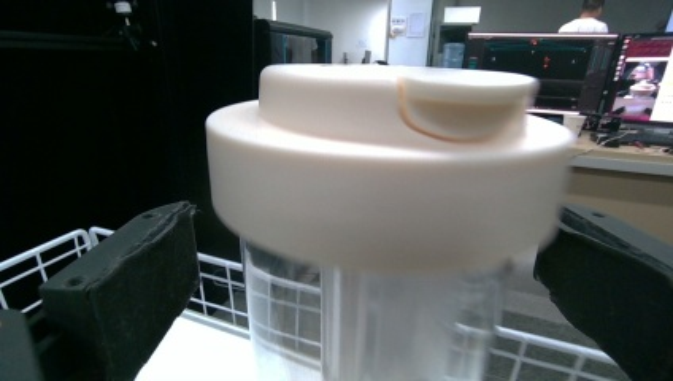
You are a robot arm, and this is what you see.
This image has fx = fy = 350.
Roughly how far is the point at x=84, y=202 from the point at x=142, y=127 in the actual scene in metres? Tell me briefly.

The point at x=142, y=127 lies at a distance from the point at x=84, y=202 of about 0.32 m.

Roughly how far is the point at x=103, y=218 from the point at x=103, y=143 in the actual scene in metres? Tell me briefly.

The point at x=103, y=143 lies at a distance from the point at x=103, y=218 of about 0.27 m.

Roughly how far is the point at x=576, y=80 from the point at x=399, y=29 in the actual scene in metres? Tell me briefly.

The point at x=399, y=29 lies at a distance from the point at x=576, y=80 of about 3.05 m.

